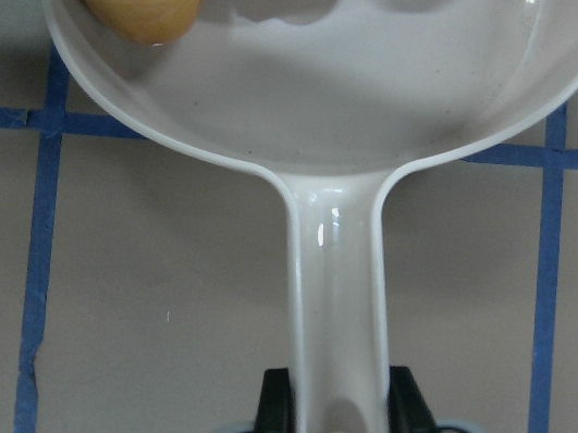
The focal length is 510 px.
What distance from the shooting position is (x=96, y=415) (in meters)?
0.237

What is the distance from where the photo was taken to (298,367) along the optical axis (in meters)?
0.154

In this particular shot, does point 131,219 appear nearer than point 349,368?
No

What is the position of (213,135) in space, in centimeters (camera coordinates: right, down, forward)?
(-3.4, -3.7, 23.2)

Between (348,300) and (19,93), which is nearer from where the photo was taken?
(348,300)

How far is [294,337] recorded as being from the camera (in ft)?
0.524

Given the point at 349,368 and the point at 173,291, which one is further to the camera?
the point at 173,291

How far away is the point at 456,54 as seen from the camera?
0.234 metres

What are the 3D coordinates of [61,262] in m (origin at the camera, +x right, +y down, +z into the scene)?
(-0.107, 0.022, 0.239)

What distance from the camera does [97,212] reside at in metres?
0.241

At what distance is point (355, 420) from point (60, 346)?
0.154 m

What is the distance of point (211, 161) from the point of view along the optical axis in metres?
0.180

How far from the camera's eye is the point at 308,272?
0.543 feet

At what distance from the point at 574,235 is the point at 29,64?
10.94 inches

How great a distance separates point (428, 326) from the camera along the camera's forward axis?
0.245 metres

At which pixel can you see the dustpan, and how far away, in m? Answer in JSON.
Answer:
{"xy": [384, 88], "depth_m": 0.233}

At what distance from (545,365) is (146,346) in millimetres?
195

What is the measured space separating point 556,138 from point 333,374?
0.176 m
